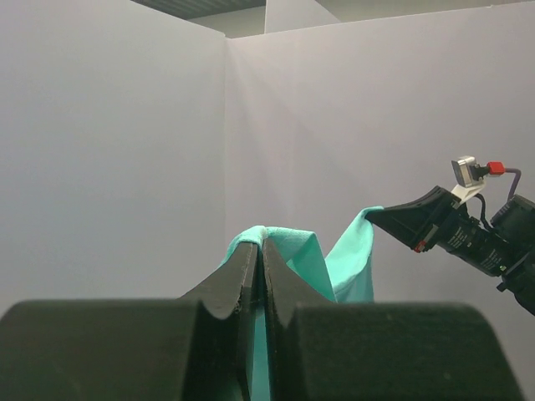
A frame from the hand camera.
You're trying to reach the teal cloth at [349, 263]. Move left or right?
Relative to the gripper, the teal cloth is on the right.
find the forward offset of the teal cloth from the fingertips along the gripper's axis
In the gripper's forward direction, the gap from the tips to the teal cloth measures 14.3 cm.
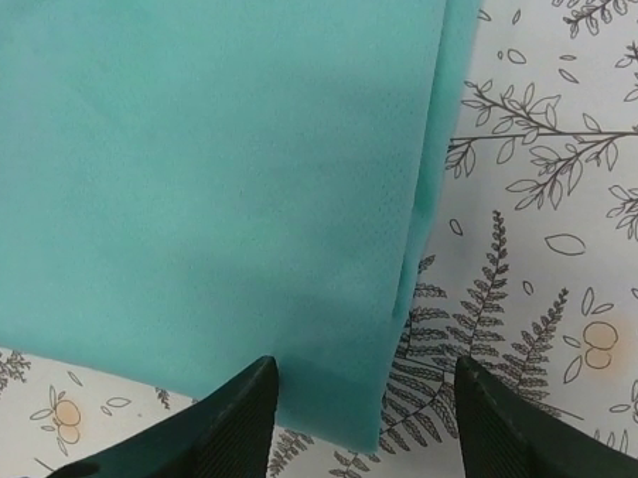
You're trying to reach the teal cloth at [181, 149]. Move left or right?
Relative to the gripper, the teal cloth is on the left.
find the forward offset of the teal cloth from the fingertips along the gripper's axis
In the gripper's forward direction, the gap from the tips to the teal cloth measures 4.7 cm.
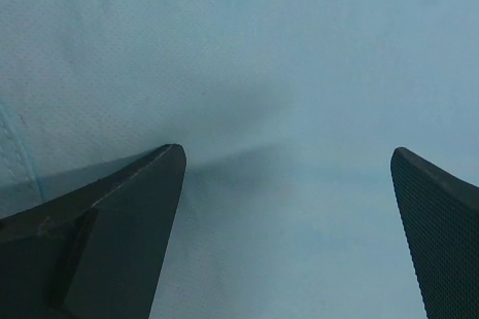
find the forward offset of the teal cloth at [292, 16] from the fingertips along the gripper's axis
In the gripper's forward direction, the gap from the tips to the teal cloth measures 7.4 cm.
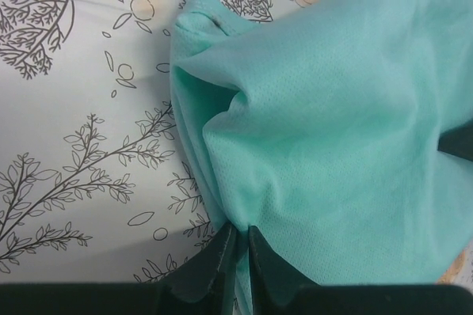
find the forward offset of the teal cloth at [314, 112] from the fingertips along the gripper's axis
In the gripper's forward direction, the gap from the tips to the teal cloth measures 3.1 cm.
